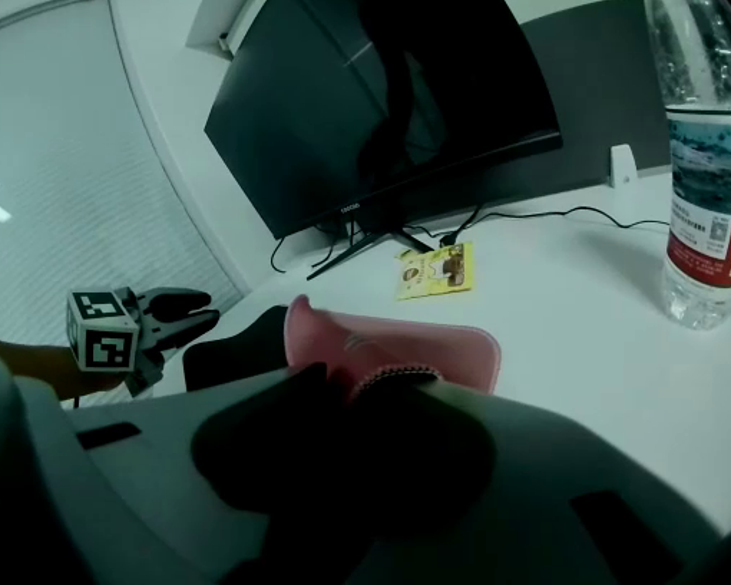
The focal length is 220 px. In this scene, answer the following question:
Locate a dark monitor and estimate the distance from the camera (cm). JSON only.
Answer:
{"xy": [389, 75], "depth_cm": 17.8}

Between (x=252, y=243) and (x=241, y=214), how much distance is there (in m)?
0.109

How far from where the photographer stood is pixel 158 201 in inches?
17.37

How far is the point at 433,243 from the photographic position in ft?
1.137

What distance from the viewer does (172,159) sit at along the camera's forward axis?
17.60 inches

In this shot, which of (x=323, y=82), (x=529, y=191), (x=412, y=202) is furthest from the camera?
(x=412, y=202)

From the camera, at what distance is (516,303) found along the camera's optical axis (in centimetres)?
17.8

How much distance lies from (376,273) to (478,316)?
0.647ft

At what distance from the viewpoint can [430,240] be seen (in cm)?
36.3

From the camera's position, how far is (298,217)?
1.482ft

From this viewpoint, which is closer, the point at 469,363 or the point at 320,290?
the point at 469,363

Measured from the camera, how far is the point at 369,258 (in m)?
0.423

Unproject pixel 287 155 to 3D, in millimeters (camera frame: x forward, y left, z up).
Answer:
(336, 143, 252)

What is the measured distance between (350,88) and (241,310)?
1.832ft

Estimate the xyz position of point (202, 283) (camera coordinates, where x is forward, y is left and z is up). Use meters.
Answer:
(0.557, 0.492, 0.016)

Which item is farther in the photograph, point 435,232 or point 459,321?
point 435,232

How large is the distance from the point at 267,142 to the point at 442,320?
0.428 m

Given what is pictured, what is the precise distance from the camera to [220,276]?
59.6 cm
